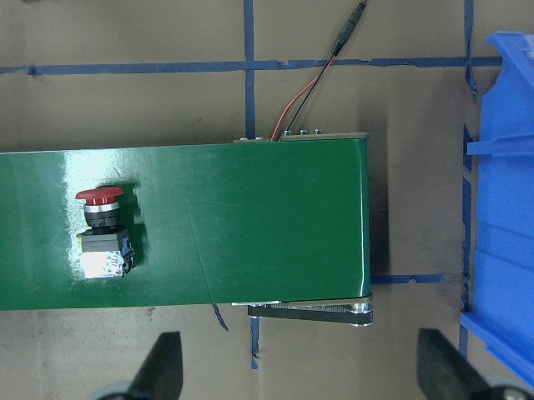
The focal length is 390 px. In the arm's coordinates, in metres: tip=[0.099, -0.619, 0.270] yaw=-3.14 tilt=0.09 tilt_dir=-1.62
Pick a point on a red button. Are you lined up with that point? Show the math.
Red button: pixel (98, 196)
Where the gripper would land: (281, 256)
Gap right in the picture ≈ -0.162 m
Gap up in the picture ≈ 0.060 m
Picture right, in the arm's axes = (cos(yaw), sin(yaw)) = (cos(-3.14), sin(-3.14)) = (-1.000, -0.002)
Picture up, in the arm's axes = (-sin(yaw), cos(yaw)) = (0.002, -1.000)
Move = gap right × picture right + gap up × picture up = -0.162 × (-1.000, -0.002) + 0.060 × (0.002, -1.000) = (0.162, -0.060) m
Goal = tip + move = (0.099, -0.619) + (0.162, -0.060) = (0.261, -0.679) m
Length of the move = √(0.162² + (-0.060)²) = 0.173 m
Lined up (within 0.02 m)? 0.173 ≥ 0.02, so no
